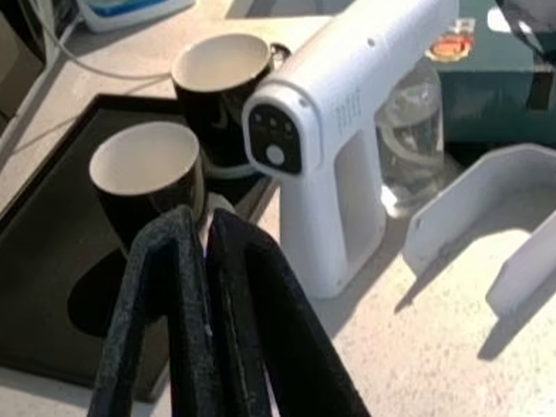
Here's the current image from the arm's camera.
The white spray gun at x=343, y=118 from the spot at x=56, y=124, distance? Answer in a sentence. Measured in 3D, the distance from the white spray gun at x=343, y=118 to the spot at x=56, y=124 is 41.1 cm.
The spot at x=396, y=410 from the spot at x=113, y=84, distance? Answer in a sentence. Measured in 3D, the distance from the spot at x=396, y=410 to the spot at x=113, y=84 is 52.5 cm.
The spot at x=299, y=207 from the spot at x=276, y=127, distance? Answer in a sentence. Measured in 3D, the distance from the spot at x=299, y=207 to the spot at x=276, y=127 is 7.3 cm.
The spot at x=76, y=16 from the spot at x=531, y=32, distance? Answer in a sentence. Measured in 3D, the distance from the spot at x=76, y=16 to the spot at x=531, y=32 is 54.5 cm.
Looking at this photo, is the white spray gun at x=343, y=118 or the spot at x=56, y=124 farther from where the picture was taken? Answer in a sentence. Ranking the white spray gun at x=343, y=118 and the spot at x=56, y=124 by depth, the farther comes out as the spot at x=56, y=124.
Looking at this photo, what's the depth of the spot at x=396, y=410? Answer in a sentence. The distance between the lens and the spot at x=396, y=410 is 64.8 cm.
